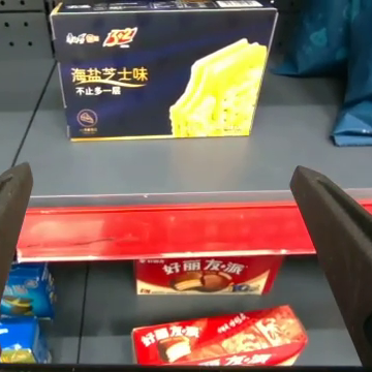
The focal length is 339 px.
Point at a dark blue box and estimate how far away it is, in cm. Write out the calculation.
Location: (162, 72)
Endpoints: (59, 71), (266, 66)
Size in the image = sqrt((266 - 59)^2 + (71 - 66)^2) = 207 px
Real size: about 16.4 cm
Depth = focal length * real size / size in the image = 339 * 16.4 / 207 = 26.9 cm
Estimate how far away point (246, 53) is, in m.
0.263
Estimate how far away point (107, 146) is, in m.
0.300
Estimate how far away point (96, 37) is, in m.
0.252
